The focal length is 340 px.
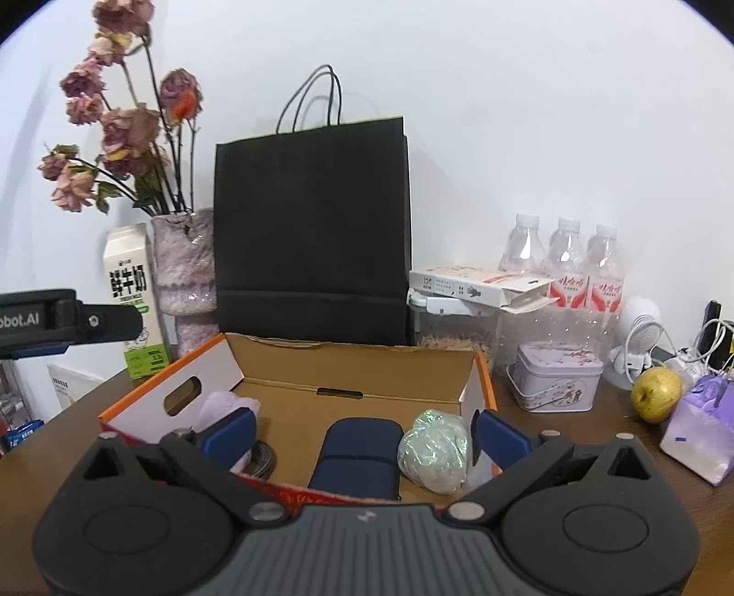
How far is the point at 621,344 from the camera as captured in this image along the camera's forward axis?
15.59 inches

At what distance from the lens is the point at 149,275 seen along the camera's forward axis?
41.9cm

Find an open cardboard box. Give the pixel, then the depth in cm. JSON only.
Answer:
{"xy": [353, 367], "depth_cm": 40.5}

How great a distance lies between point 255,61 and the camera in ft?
1.329

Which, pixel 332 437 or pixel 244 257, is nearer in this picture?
pixel 332 437

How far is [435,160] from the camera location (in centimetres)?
42.3

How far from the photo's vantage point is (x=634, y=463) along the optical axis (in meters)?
0.065

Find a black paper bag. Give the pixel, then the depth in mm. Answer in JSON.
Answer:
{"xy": [312, 239], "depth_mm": 379}

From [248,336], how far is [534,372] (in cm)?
35.4

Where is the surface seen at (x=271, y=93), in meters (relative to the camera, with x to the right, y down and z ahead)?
(-0.152, -0.372, 0.424)

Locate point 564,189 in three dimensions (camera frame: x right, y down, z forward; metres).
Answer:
(0.277, -0.200, 0.393)

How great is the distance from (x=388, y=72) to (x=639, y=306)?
1.612 feet

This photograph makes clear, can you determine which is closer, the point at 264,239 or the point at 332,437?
the point at 332,437

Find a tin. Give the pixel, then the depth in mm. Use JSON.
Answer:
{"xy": [558, 383], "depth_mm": 349}

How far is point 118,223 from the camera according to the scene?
55.7cm

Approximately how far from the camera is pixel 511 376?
0.418m

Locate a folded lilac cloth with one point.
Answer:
[220, 406]

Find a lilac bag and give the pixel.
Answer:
(707, 422)

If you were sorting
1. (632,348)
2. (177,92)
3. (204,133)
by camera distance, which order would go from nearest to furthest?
(177,92)
(632,348)
(204,133)

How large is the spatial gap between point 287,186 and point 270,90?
225 millimetres

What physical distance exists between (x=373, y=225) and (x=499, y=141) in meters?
0.233

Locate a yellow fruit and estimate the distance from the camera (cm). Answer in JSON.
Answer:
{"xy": [656, 394], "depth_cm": 28.5}

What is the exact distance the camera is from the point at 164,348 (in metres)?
0.461
